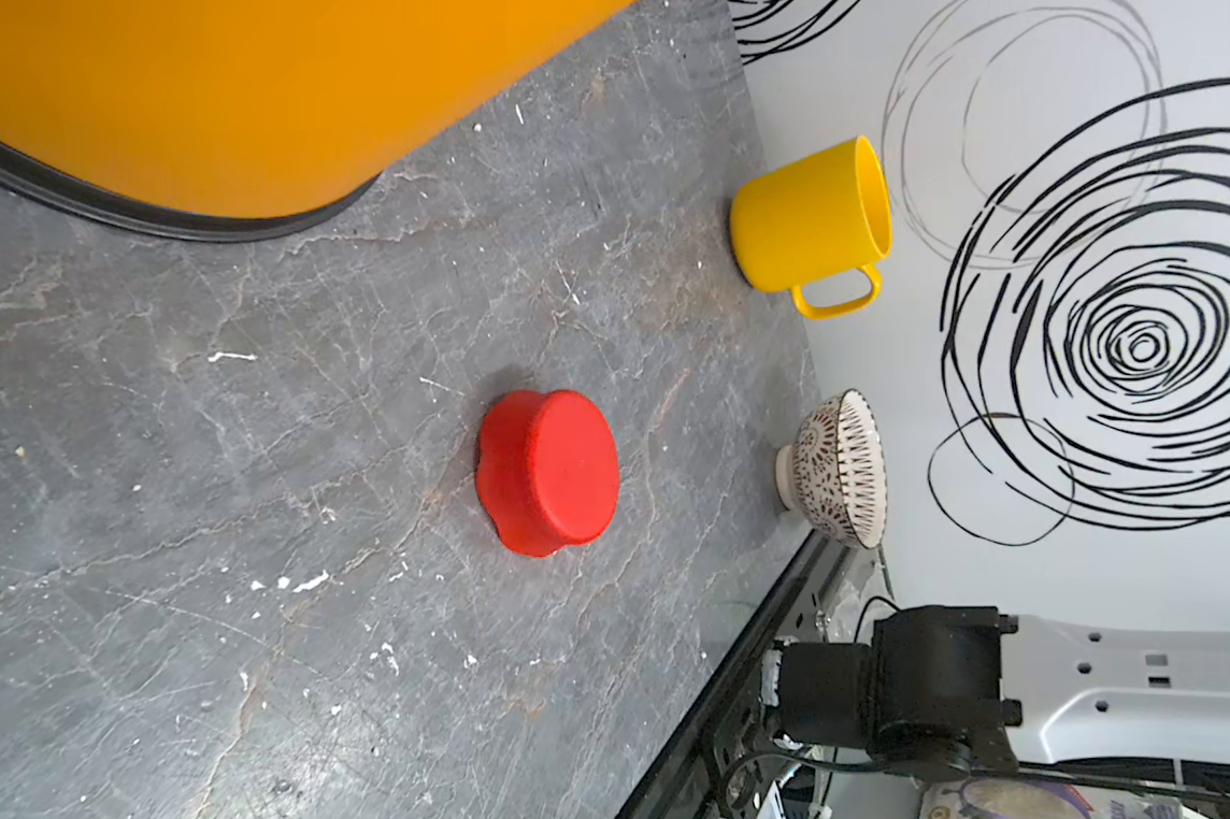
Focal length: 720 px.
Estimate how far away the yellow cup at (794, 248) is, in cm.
52.1
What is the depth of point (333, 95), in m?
0.17
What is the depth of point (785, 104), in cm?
65.6
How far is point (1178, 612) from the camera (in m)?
0.63
